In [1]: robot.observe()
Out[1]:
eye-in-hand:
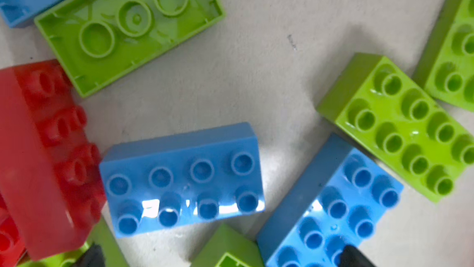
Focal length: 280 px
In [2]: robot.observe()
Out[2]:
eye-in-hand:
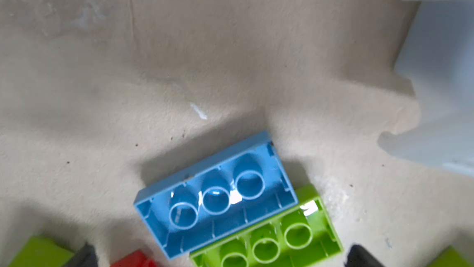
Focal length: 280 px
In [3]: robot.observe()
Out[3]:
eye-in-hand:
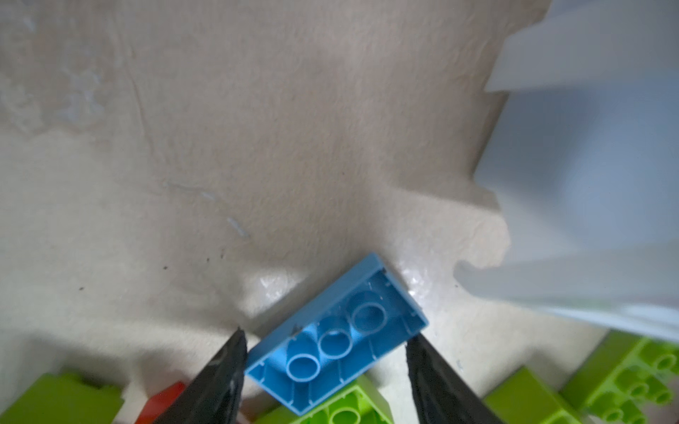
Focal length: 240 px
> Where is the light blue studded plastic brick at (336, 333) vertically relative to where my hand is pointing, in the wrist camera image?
Shift 0.4 inches up to line up.
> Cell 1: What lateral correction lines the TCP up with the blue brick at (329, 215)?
Estimate: 1.8 inches to the right.
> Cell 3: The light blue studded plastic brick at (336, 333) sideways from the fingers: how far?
0.2 inches to the right, roughly.
